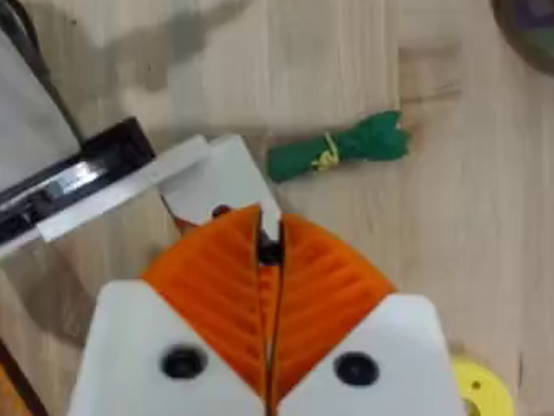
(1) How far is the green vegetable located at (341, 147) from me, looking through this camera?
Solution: Estimated at 41.0 cm.
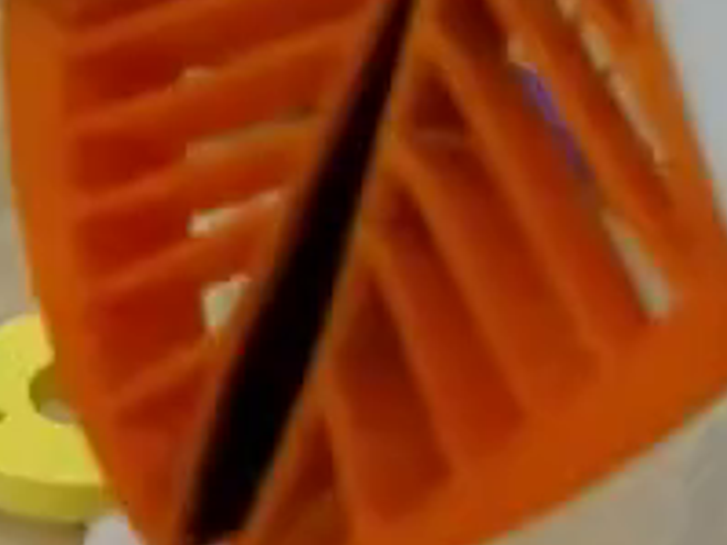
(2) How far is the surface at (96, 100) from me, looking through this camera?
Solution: Estimated at 14.9 cm.
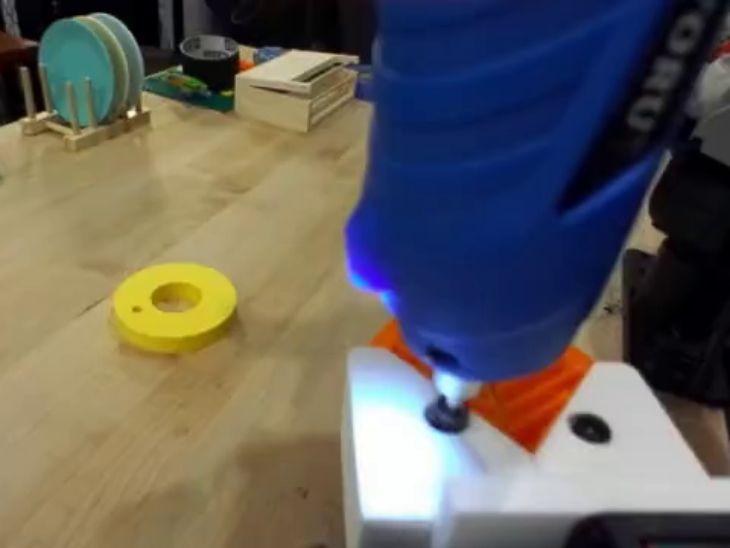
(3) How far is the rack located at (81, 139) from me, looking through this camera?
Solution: Estimated at 60.6 cm.
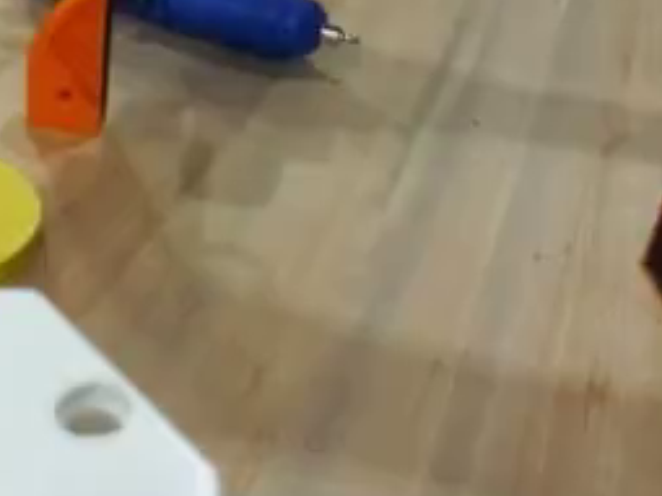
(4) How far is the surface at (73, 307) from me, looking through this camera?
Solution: Estimated at 38.2 cm.
